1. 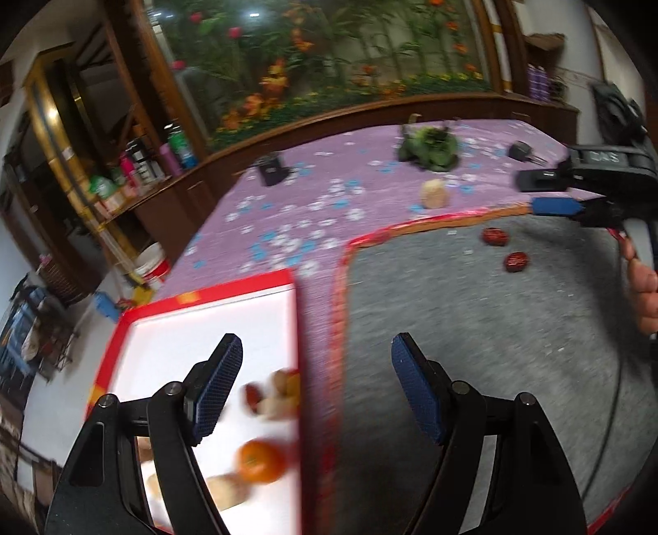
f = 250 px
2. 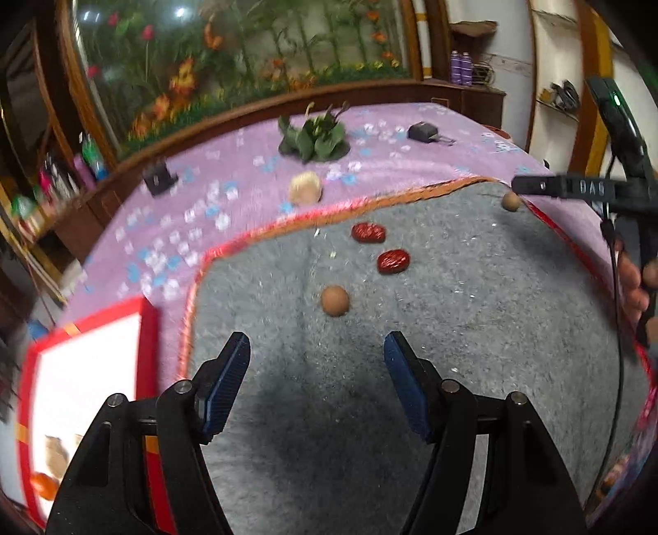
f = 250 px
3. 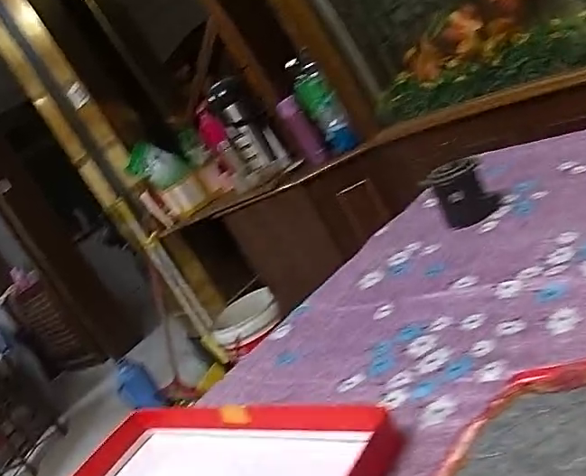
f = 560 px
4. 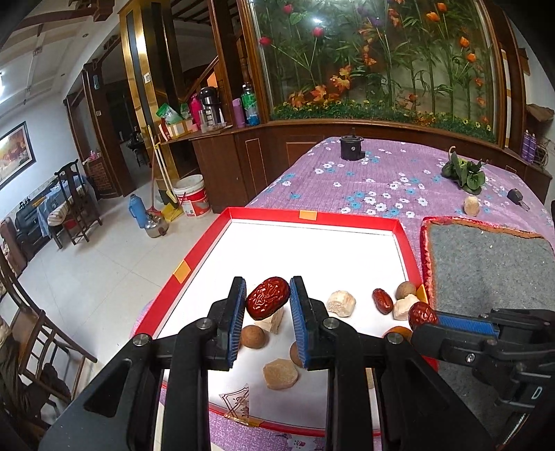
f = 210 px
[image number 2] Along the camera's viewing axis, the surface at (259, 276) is 0.221 m out.
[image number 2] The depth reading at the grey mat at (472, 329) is 0.154 m.
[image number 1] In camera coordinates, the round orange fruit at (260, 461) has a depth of 0.123 m.
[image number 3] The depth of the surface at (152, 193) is 2.221 m.
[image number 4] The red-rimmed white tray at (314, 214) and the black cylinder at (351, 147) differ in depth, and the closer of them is the red-rimmed white tray.
